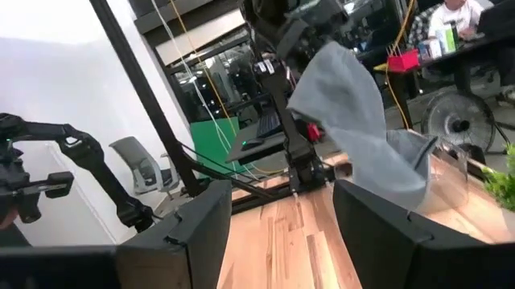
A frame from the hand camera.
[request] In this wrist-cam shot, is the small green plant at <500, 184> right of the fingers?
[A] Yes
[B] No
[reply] A
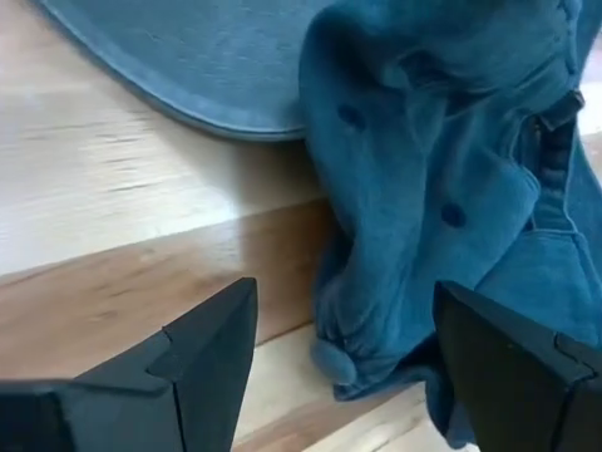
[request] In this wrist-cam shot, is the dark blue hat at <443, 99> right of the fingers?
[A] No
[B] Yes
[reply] B
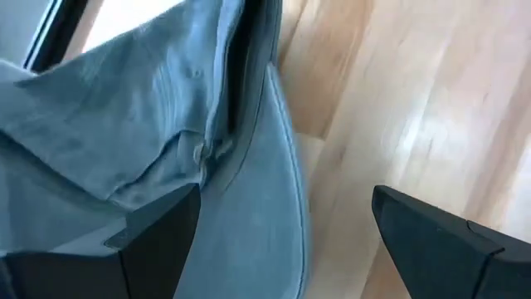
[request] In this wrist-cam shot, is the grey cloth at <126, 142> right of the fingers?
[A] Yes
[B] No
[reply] B
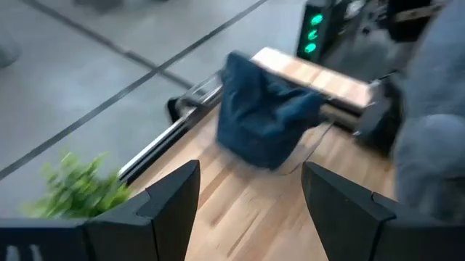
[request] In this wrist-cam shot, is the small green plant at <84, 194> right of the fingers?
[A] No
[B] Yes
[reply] A
